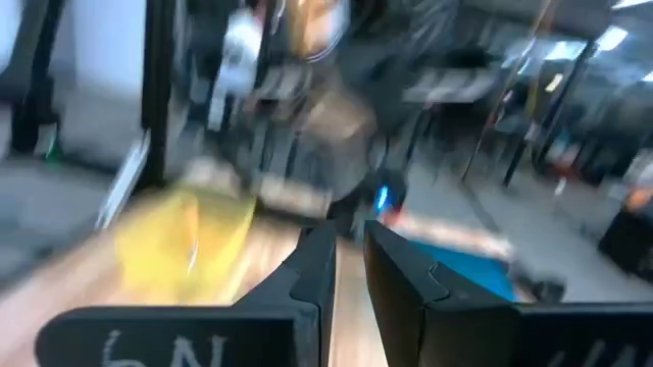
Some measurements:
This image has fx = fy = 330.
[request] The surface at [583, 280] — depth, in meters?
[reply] The depth is 2.427 m.
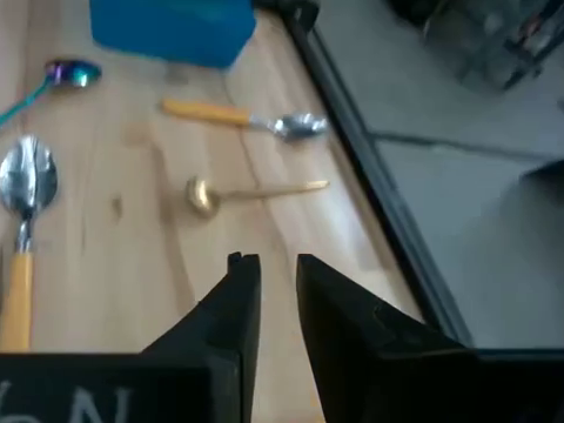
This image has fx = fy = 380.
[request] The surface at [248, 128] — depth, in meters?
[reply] The depth is 0.438 m.
